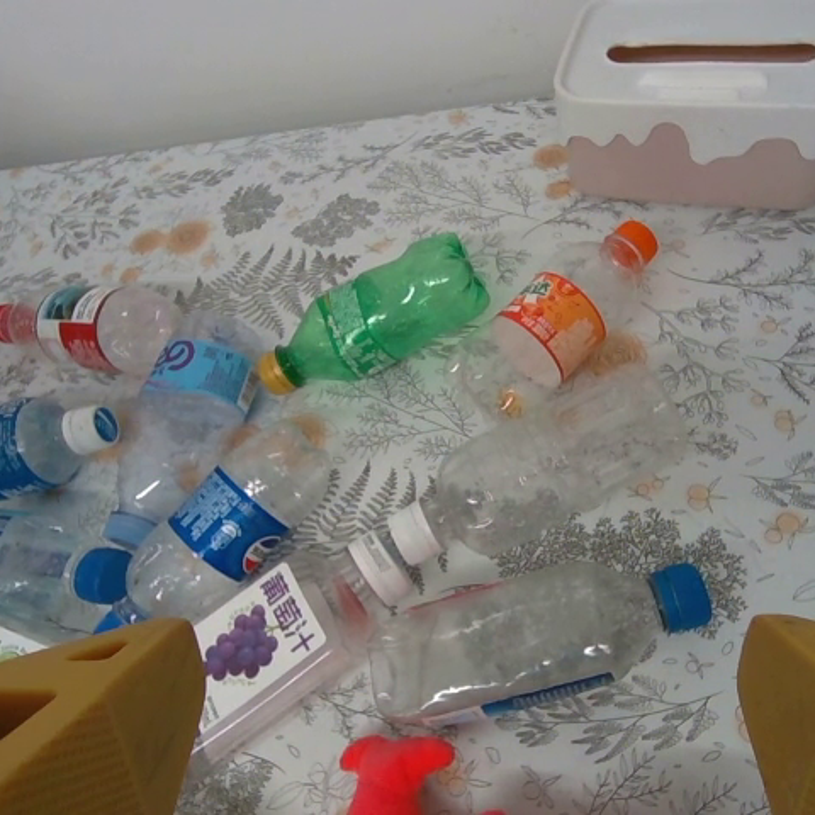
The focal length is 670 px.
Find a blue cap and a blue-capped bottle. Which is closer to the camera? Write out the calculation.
Blue cap: pixel (678, 584), depth ≈ 31.2 cm
Blue-capped bottle: pixel (14, 449), depth ≈ 42.1 cm
Comparison: 31.2 < 42.1
Answer: blue cap
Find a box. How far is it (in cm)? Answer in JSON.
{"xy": [715, 102], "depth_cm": 40.4}
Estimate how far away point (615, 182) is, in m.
0.478
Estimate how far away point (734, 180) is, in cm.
44.3
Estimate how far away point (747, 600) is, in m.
0.340
